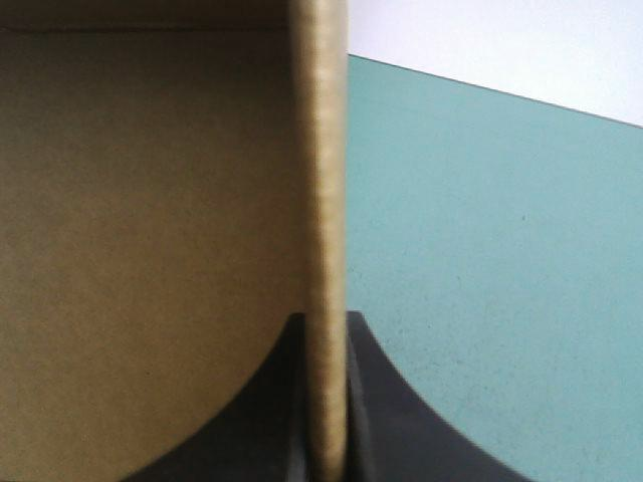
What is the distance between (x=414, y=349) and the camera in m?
0.40

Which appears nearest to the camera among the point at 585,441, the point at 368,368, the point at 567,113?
the point at 368,368

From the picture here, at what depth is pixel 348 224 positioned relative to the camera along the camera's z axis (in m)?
0.45

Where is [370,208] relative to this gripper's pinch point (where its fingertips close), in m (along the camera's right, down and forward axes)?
(0.045, -0.041, 0.339)

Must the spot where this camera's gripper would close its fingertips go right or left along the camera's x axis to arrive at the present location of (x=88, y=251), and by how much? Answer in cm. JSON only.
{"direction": "left", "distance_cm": 8.4}

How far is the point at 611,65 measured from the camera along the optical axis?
0.51 metres

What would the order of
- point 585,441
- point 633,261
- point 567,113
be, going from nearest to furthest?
point 585,441 → point 633,261 → point 567,113

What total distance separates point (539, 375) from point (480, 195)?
16.5 cm

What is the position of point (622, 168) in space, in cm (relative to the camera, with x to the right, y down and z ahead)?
(29.4, -4.9, 48.8)

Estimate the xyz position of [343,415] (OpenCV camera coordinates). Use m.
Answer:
(0.004, 0.032, 0.081)

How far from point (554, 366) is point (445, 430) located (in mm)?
378

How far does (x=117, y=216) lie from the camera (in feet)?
0.58

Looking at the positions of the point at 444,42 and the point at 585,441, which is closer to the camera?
the point at 585,441

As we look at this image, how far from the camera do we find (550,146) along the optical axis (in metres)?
0.50

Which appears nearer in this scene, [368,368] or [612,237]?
[368,368]

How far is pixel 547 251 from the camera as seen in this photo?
446 millimetres

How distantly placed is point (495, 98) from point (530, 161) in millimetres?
81

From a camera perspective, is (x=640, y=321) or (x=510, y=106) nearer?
(x=640, y=321)

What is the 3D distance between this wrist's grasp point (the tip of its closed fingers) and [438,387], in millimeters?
302

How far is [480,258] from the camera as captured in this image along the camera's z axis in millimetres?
441

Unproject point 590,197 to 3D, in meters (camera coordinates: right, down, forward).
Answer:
(0.255, -0.020, 0.472)

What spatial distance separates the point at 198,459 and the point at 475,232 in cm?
42.1

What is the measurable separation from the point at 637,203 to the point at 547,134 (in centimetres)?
10.5

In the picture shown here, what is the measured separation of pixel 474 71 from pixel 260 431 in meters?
0.54

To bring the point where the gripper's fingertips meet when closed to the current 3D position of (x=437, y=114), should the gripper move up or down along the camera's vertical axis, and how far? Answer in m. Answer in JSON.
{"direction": "up", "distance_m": 0.138}

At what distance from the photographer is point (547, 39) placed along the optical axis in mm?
519

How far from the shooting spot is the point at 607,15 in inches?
19.57
